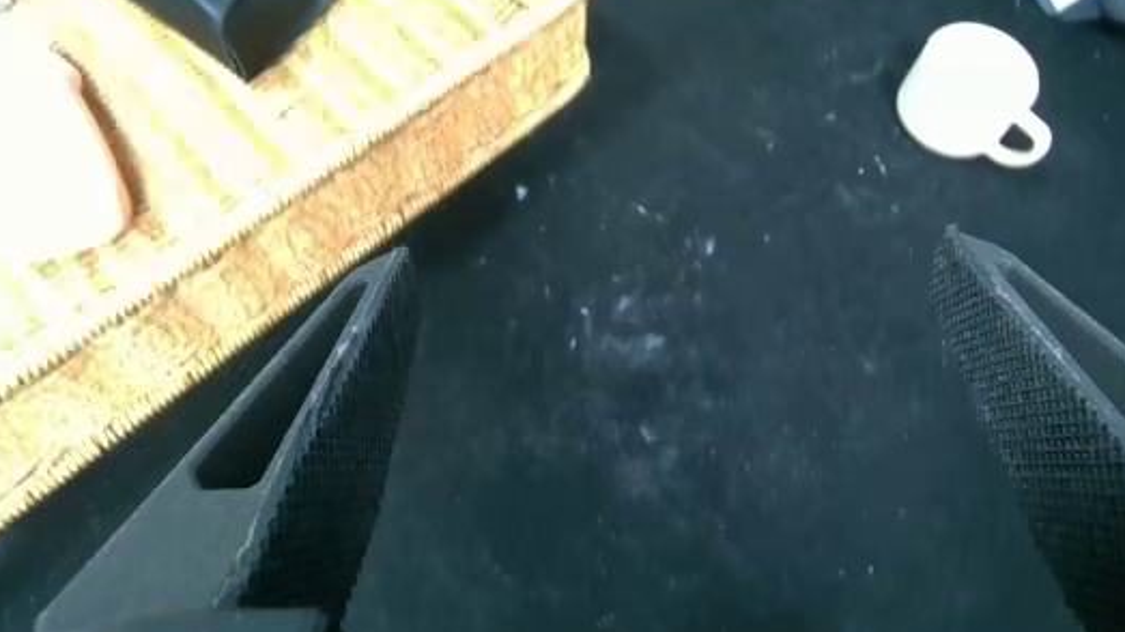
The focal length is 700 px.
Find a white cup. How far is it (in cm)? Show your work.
Pixel: (969, 89)
Endpoints: (968, 158), (989, 26)
Size in pixels = sqrt((989 - 968)^2 + (158 - 26)^2) = 134 px
True size: about 6.4 cm
Depth = focal length * true size / size in pixels = 700 * 6.4 / 134 = 33.4 cm
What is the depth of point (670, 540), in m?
0.27
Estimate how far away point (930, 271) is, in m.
0.32
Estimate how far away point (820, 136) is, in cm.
35.0
